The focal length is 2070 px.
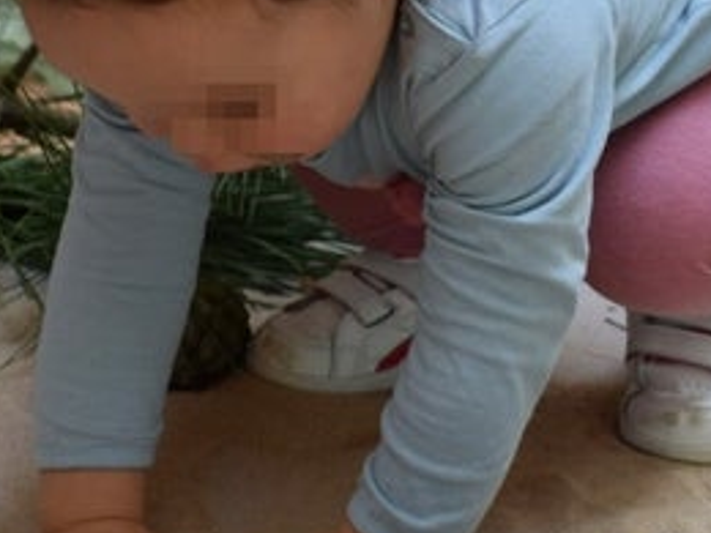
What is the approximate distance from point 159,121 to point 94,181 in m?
0.21

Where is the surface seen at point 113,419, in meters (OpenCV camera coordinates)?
(-0.15, 0.09, 1.26)

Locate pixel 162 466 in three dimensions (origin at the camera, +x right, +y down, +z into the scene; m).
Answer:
(-0.13, 0.13, 1.38)

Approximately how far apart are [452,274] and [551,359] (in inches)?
3.0

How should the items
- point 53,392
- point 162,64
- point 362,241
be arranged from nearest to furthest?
1. point 162,64
2. point 53,392
3. point 362,241

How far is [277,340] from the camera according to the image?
1475 millimetres

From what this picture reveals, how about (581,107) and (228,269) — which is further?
(228,269)

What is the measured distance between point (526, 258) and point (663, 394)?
296 mm

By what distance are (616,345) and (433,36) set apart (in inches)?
19.2

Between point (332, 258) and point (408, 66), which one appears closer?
point (408, 66)

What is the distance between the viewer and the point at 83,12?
1012 mm

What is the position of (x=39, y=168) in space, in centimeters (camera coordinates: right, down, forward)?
(-25, -8, 163)

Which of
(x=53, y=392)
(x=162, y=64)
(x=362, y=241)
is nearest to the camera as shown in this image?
(x=162, y=64)

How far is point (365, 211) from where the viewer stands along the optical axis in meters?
1.46

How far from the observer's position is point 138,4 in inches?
39.0

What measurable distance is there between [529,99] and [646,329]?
0.35 meters

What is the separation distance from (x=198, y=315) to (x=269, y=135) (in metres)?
0.40

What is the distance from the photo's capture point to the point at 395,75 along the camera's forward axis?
45.8 inches

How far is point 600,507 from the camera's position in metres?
1.34

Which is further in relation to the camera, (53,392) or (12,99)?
(12,99)

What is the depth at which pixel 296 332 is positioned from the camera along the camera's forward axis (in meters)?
1.47

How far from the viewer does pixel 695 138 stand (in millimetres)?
1314

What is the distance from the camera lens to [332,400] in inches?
57.3
